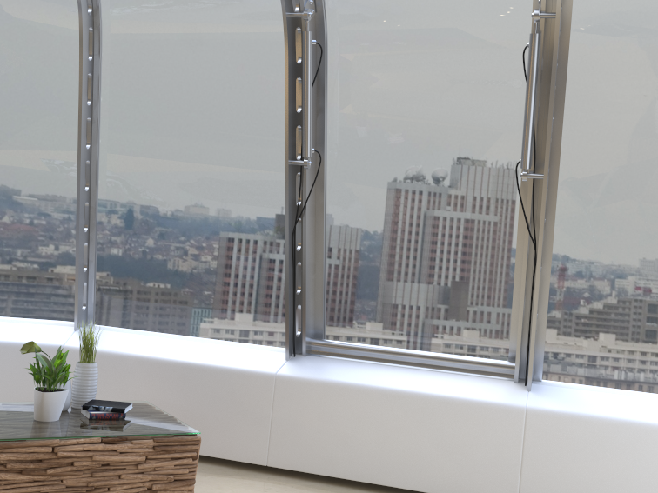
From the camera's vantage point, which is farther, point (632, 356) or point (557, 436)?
point (632, 356)

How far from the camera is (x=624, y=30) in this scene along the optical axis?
427 cm

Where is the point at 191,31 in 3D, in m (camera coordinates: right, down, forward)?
(-0.89, -1.40, 5.06)

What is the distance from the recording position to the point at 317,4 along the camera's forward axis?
4.69 meters

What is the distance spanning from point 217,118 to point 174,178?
0.54 m

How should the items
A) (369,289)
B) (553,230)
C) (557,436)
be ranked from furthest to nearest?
(369,289), (553,230), (557,436)

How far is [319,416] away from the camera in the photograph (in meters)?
4.74

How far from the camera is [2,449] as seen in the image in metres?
3.46

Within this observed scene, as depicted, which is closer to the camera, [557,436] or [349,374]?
[557,436]

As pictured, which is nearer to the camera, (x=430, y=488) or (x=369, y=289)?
(x=430, y=488)

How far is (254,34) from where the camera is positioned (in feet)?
16.2

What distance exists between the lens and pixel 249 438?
16.0 ft

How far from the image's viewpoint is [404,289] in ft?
16.5

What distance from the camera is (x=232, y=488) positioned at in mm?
4473

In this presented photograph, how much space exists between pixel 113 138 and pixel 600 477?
3.83 metres

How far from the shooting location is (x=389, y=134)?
4.83 meters

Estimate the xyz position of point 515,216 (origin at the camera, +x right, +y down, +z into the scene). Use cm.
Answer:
(115, -19, 470)

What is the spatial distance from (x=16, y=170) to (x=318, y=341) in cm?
242

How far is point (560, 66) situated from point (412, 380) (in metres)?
2.06

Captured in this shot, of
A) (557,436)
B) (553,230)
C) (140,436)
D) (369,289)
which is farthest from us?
(369,289)

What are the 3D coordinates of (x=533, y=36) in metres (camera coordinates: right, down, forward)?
(1.11, -1.14, 4.16)

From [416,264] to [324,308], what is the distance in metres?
0.72

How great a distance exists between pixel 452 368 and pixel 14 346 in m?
2.90
